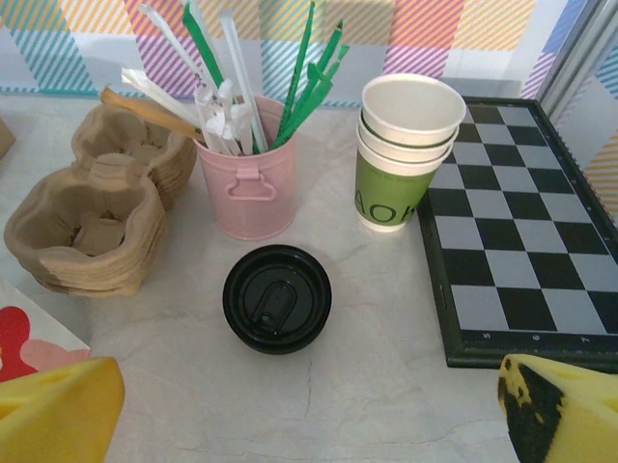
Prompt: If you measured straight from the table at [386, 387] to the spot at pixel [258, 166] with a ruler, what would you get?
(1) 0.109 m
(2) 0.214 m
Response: (2)

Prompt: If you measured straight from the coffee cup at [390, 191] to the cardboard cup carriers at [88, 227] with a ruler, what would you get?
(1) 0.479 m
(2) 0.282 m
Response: (2)

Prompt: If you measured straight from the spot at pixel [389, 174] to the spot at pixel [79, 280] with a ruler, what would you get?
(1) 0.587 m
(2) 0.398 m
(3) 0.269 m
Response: (3)

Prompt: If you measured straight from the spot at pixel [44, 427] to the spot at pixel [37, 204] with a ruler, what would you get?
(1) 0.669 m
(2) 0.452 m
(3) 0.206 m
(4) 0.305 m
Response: (4)

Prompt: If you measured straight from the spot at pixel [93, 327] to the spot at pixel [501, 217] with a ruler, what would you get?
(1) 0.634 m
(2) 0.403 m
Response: (2)

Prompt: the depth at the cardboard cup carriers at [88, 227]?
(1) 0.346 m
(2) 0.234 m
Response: (1)

